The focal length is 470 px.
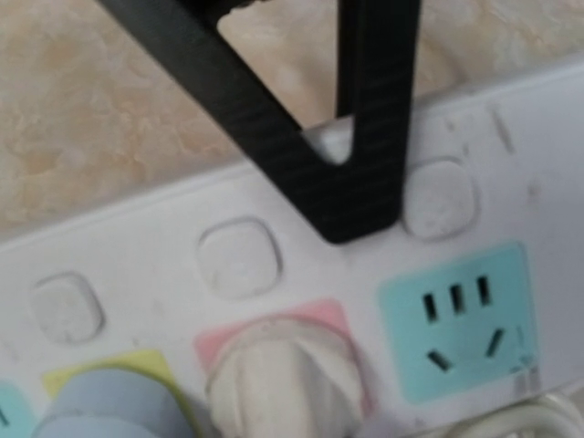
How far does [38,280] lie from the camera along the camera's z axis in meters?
0.10

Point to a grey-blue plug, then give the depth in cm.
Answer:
(114,411), 8.7 cm

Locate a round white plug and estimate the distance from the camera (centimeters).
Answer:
[284,370], 8.6 centimeters

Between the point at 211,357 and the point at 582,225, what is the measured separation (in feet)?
0.29

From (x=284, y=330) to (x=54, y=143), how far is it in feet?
0.61

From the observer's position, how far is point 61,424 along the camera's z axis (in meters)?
0.08

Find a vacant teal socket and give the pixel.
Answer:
[456, 319]

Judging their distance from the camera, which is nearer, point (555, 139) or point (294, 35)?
point (555, 139)

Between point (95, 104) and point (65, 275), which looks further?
point (95, 104)

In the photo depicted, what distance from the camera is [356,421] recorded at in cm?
9.2

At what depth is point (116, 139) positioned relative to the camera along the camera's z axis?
223mm

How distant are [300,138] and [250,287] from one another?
0.109 feet

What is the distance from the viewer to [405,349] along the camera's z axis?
0.10 meters

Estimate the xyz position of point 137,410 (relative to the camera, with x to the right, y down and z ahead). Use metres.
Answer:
(-0.031, 0.040, 0.090)

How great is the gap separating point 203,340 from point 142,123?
158 millimetres

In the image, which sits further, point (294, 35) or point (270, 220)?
point (294, 35)

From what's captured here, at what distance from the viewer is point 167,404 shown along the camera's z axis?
9.7cm

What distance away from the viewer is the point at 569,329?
0.10 meters

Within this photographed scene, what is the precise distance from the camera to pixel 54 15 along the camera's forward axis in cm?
25.5

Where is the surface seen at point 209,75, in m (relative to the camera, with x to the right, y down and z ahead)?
(-0.013, -0.024, 0.074)
